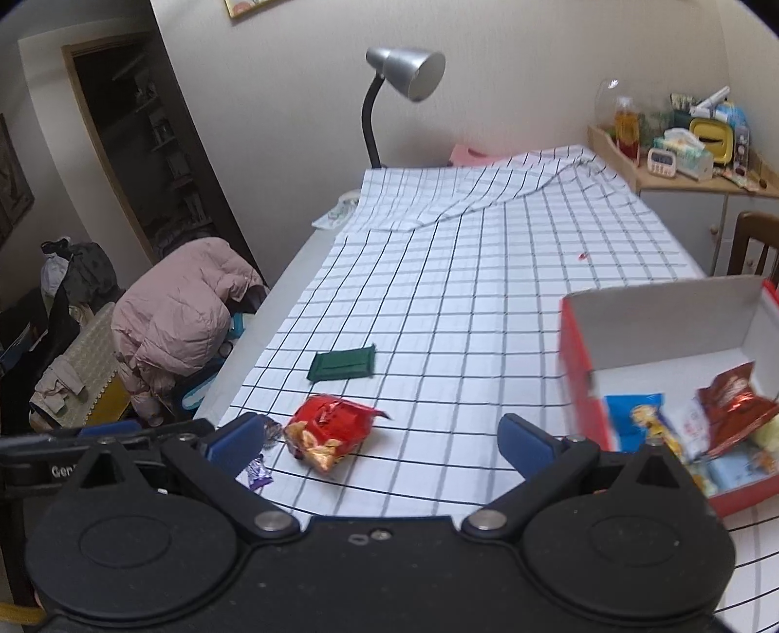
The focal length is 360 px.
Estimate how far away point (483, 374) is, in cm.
41.0
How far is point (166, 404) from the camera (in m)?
1.07
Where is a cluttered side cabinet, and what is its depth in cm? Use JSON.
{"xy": [680, 217], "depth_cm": 62.8}
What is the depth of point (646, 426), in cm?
25.3
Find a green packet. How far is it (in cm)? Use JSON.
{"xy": [343, 364], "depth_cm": 47.0}
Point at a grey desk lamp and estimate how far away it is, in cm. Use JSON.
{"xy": [403, 73], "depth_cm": 63.0}
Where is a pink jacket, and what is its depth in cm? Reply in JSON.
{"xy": [179, 302], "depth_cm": 96.5}
